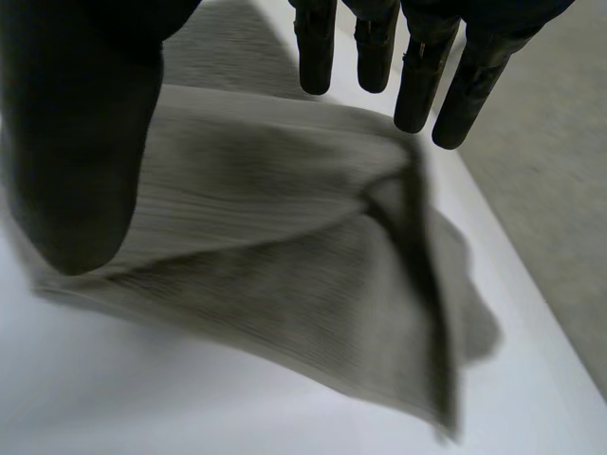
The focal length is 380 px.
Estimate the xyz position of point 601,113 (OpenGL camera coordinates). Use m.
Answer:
(0.504, 0.186, -0.618)

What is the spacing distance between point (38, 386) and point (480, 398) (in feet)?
1.113

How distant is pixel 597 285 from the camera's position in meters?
0.575

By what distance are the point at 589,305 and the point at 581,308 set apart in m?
0.011

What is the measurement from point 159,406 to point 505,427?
312mm

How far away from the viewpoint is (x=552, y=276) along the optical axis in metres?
0.624

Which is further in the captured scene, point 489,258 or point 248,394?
point 489,258

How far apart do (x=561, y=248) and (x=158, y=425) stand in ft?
2.209

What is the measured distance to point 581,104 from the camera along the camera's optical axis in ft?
2.110

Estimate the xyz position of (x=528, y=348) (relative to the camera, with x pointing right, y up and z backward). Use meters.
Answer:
(0.290, -0.157, -0.469)

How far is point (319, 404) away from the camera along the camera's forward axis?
23.6cm

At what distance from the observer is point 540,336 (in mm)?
520

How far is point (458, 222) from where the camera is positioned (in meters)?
0.559

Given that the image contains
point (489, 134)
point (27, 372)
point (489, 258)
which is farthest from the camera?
point (489, 134)

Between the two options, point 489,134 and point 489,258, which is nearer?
point 489,258

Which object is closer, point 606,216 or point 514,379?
point 514,379

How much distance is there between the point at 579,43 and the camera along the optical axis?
66.6cm

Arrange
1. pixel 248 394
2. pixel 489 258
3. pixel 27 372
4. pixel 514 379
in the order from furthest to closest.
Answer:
pixel 489 258 > pixel 514 379 > pixel 248 394 > pixel 27 372

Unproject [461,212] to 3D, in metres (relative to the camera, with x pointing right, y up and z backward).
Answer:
(0.258, 0.019, -0.596)

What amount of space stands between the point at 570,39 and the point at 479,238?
43.3 centimetres

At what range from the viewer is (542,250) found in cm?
64.3

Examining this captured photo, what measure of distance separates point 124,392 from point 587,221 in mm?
700

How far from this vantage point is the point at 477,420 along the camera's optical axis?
31.5cm
